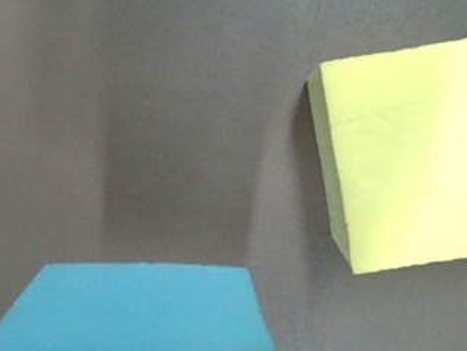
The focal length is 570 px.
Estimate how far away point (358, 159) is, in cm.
16.9
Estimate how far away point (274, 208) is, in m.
0.23
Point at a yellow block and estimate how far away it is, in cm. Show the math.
Location: (433, 138)
Endpoints: (419, 48), (453, 257)
Span in pixels = sqrt((453 - 419)**2 + (257 - 48)**2) = 212 px
Real span ~ 6.2 cm
Distance from the camera = focal length * real span / span in pixels = 570 * 6.2 / 212 = 16.7 cm
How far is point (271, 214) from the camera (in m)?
0.23
